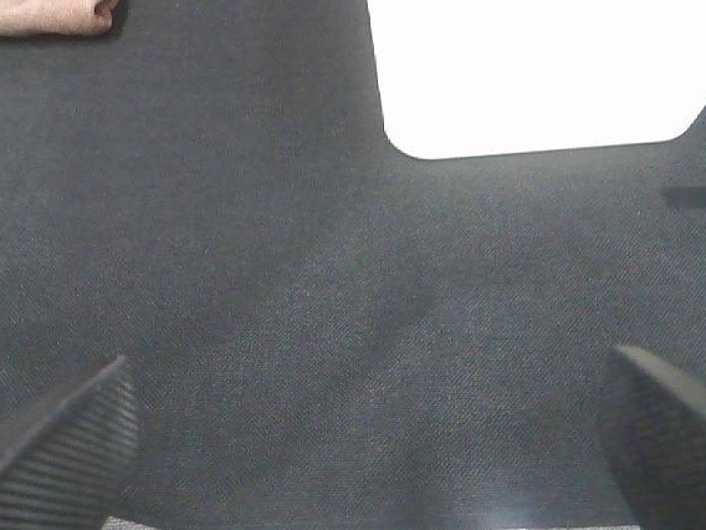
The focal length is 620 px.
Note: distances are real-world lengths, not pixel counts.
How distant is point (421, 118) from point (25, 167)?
26.8 centimetres

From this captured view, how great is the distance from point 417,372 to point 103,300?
188mm

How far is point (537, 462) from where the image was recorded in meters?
0.322

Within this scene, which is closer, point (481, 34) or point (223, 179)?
point (481, 34)

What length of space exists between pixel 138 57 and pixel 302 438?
1.054 feet

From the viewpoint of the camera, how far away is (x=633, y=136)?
416 mm

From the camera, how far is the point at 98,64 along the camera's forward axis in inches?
18.68

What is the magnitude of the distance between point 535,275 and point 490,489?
0.128 m

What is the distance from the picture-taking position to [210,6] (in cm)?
50.8

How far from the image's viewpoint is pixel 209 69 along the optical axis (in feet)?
1.544

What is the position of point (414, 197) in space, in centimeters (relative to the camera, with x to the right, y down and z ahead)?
(4.1, -4.5, 40.7)

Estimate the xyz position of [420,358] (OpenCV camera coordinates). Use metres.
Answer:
(0.038, 0.052, 0.351)

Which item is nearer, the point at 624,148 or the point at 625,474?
the point at 625,474

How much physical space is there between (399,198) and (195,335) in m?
0.154

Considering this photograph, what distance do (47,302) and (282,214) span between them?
0.147 metres

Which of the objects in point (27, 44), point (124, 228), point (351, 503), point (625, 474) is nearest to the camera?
point (625, 474)

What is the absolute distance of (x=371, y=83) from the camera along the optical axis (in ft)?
1.511

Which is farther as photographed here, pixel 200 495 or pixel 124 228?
pixel 124 228

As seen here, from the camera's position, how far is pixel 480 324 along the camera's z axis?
36.1 centimetres

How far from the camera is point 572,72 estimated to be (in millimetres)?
360

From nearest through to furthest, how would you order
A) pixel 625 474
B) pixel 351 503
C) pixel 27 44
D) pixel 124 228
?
pixel 625 474, pixel 351 503, pixel 124 228, pixel 27 44

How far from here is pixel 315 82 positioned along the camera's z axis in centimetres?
46.2

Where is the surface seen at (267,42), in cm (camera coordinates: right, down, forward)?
(-6.7, -17.5, 48.5)
